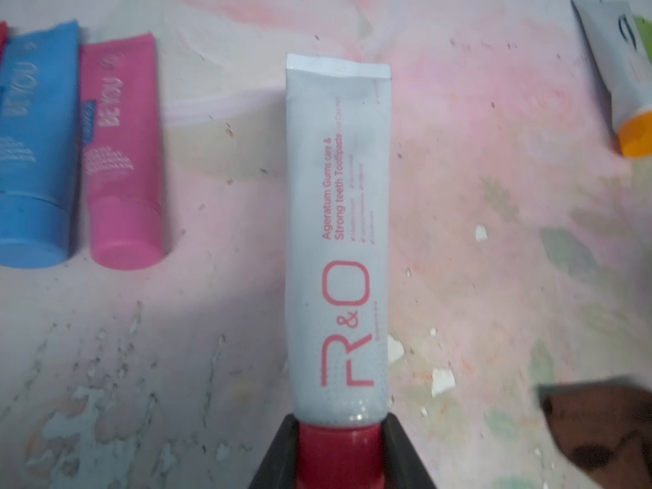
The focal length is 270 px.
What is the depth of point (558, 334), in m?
0.17
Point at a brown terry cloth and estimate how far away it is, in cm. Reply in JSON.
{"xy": [631, 439], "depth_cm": 15.8}
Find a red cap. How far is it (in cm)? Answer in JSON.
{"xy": [340, 455], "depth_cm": 7.7}
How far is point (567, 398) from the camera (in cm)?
16.0
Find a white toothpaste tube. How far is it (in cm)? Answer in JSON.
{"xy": [642, 104], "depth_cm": 20.2}
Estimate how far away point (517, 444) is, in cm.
14.9
